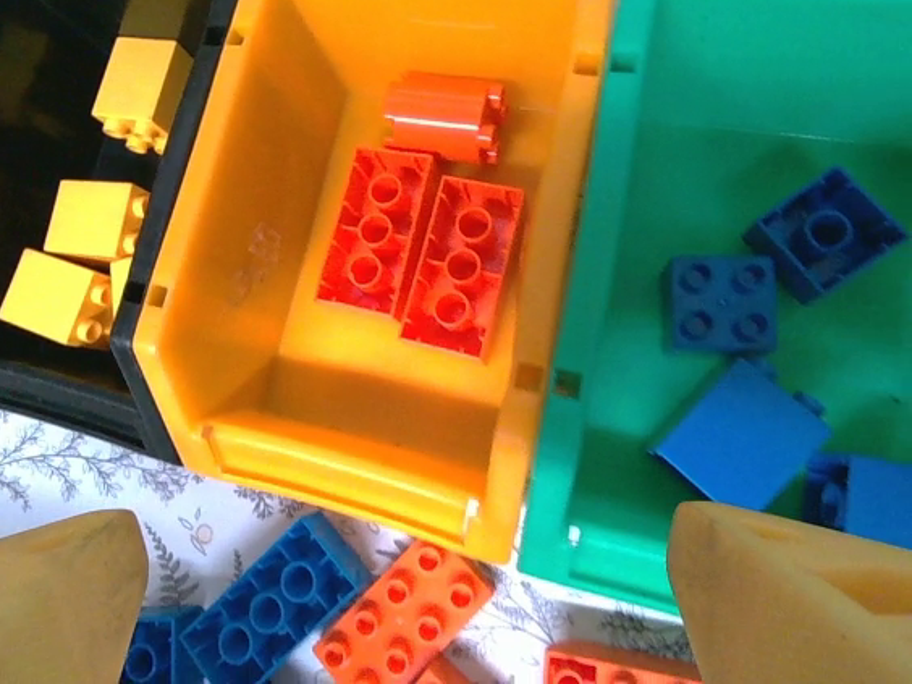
**Where's the blue brick @ (827, 232) relative to the claw, left or right?
[A] left [B] right**
B

**After a 7 cm push forward along its pointing axis, is the end effector still shy of the blue brick @ (827, 232)?
[A] No [B] Yes**
B

**Check whether the end effector's approach axis comes within 4 cm of the yellow-orange bin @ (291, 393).
[A] No [B] Yes**
A

**Compute the up-down displacement of the blue brick @ (827, 232) from the gripper's pointing axis in the tool frame.**
0.4 cm up

